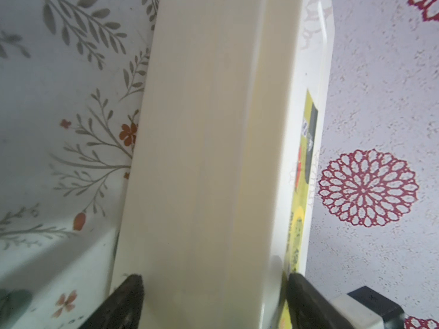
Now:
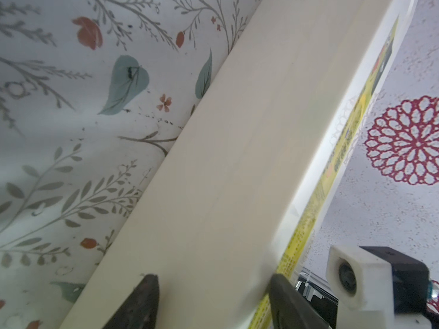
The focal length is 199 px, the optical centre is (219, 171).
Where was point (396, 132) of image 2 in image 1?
[343, 181]
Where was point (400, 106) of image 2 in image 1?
[340, 159]
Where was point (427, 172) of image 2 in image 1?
[377, 215]
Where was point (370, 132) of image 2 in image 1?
[320, 182]
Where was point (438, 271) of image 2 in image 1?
[413, 307]
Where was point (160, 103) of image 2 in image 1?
[53, 314]
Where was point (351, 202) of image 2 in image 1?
[320, 249]
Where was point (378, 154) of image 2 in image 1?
[332, 202]
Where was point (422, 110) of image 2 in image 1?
[358, 162]
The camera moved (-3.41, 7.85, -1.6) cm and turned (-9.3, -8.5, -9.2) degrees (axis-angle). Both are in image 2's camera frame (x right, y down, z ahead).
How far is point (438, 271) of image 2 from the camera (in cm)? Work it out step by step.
In image 1: (413, 307)
Lens distortion: small, but non-square pixels can throw off triangulation
Estimated depth ≈ 44.8 cm
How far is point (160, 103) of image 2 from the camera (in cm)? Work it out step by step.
In image 1: (53, 314)
Lens distortion: small, but non-square pixels can throw off triangulation
Estimated depth ≈ 13.3 cm
